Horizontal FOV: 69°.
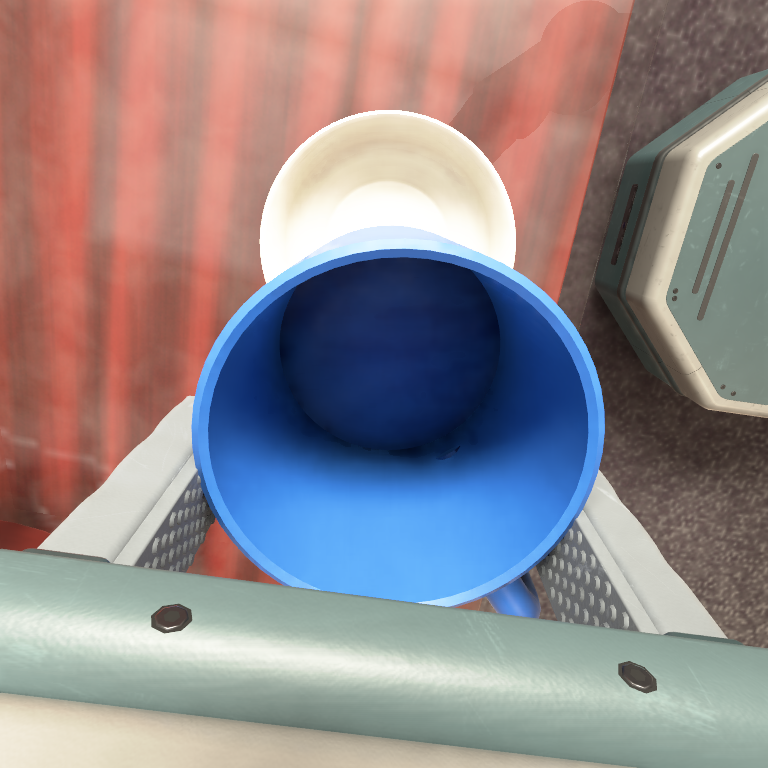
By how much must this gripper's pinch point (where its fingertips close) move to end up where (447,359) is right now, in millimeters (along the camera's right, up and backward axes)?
(23, 17, 9)

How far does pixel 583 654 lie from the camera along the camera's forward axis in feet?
0.238

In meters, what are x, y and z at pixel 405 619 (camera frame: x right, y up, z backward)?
(0.003, -0.031, -0.073)

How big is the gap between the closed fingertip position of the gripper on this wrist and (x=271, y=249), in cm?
13.6

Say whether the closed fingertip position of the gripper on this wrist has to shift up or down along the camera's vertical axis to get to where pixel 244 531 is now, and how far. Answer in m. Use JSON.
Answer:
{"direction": "down", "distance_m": 0.026}

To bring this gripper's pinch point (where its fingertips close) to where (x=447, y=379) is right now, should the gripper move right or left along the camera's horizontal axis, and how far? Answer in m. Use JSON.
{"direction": "right", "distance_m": 0.023}

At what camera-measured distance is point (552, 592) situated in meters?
0.133

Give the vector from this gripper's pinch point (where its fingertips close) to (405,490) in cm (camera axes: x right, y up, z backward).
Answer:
(0.7, -2.7, 2.5)

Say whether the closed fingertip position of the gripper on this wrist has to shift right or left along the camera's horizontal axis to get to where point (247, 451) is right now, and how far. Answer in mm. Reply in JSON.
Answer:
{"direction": "left", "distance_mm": 36}

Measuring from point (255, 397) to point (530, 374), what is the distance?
80mm

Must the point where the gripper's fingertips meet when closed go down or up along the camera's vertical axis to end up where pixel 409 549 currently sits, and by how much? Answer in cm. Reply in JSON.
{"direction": "down", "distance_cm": 3.8}

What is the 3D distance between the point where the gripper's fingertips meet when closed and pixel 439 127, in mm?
154

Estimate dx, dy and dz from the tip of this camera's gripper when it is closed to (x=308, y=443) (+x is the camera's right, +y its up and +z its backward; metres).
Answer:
(-0.026, -0.012, 0.019)

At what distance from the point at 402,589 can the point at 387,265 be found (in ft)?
0.339

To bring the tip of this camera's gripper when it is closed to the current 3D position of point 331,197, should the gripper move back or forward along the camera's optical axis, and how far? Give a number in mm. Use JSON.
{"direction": "forward", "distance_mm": 107}

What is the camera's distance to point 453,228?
1.057ft

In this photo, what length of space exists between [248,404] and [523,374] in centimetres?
8.2

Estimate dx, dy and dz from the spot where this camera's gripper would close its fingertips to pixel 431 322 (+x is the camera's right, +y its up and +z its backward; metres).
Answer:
(0.017, 0.030, 0.014)

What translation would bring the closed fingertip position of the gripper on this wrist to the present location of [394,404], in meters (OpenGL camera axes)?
(0.004, 0.001, 0.004)

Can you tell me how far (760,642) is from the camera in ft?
4.691
